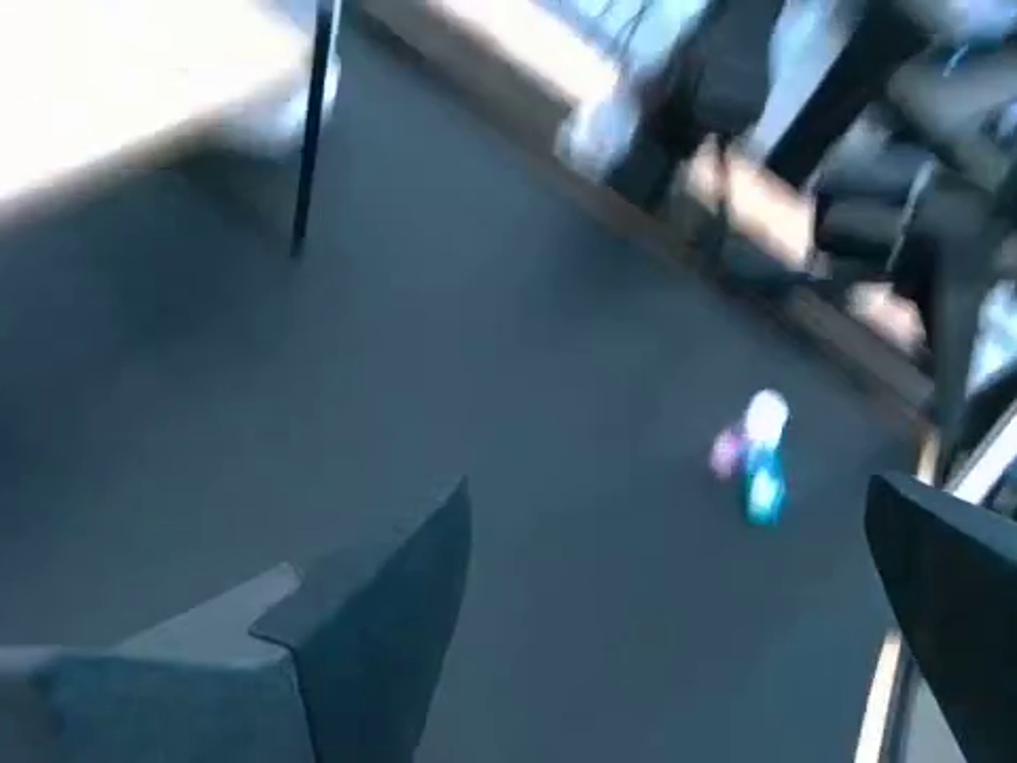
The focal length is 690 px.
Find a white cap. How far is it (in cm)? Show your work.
Pixel: (768, 412)
Opposite edges: (757, 443), (774, 390)
Span in the image = sqrt((774 - 757)^2 + (443 - 390)^2) = 56 px
Actual span: about 3.9 cm
Depth = focal length * actual span / span in the image = 690 * 3.9 / 56 = 48.1 cm
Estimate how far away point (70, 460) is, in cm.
34.6
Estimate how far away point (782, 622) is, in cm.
46.5
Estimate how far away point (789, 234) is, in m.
0.689
